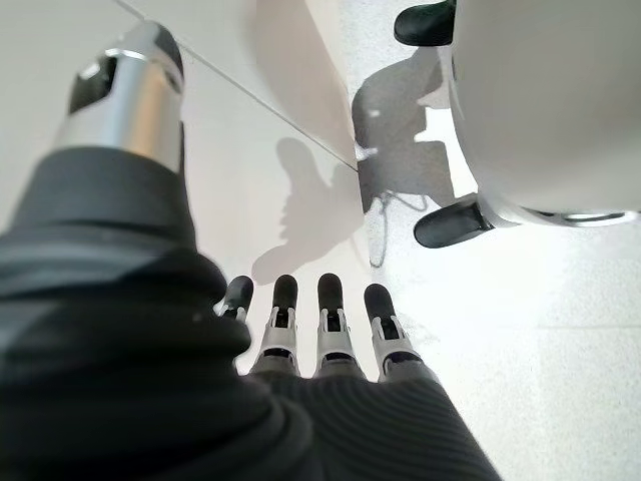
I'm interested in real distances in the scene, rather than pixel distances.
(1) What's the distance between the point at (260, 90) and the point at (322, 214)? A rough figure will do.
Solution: approximately 15 centimetres
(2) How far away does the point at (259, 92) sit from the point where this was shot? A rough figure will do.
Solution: approximately 24 centimetres
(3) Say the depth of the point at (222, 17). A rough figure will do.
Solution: approximately 20 centimetres
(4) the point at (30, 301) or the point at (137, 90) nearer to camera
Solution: the point at (30, 301)
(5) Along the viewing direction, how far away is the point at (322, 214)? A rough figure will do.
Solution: approximately 34 centimetres
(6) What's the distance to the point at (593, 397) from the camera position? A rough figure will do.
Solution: approximately 47 centimetres
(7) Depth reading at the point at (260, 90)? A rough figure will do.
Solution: approximately 24 centimetres
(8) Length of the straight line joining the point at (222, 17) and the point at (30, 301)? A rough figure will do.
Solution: approximately 21 centimetres
